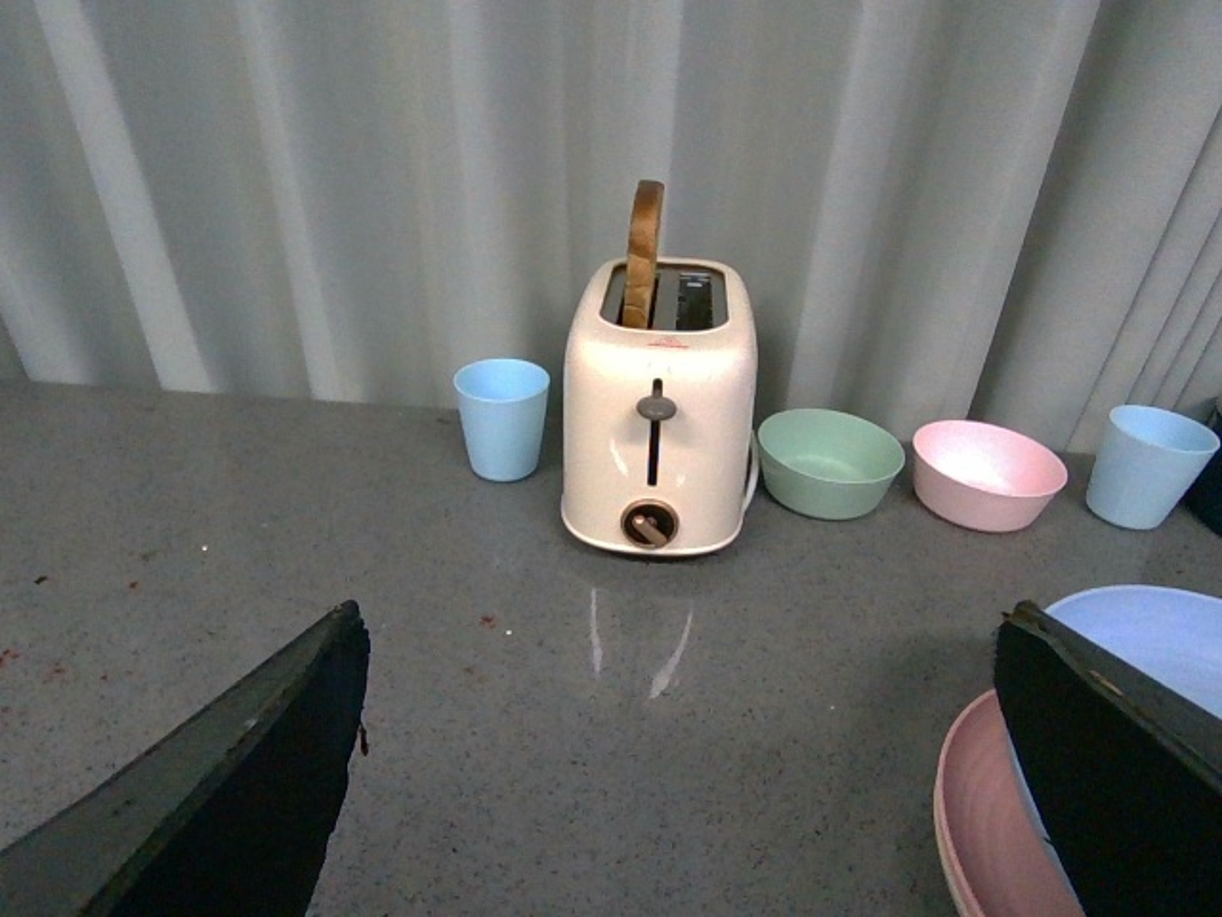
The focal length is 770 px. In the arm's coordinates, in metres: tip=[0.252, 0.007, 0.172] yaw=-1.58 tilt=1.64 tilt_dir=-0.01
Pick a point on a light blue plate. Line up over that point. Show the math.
Light blue plate: pixel (1154, 642)
Spot straight below the gripper: below the image
Gap right in the image ≈ 0.294 m
Gap up in the image ≈ 0.247 m
Image right, in the arm's axes = (cos(yaw), sin(yaw)) = (cos(-1.58), sin(-1.58)) = (-0.009, -1.000)
Image up, in the arm's axes = (-sin(yaw), cos(yaw)) = (1.000, -0.009)
Move = gap right * image right + gap up * image up = 0.294 * (-0.009, -1.000) + 0.247 * (1.000, -0.009) = (0.244, -0.296) m
Target = tip + move = (0.252, 0.007) + (0.244, -0.296) = (0.496, -0.289) m
Length of the move = sqrt(0.244^2 + (-0.296)^2) = 0.384 m
Lined up before moving (within 0.02 m)? 0.384 >= 0.02, so no
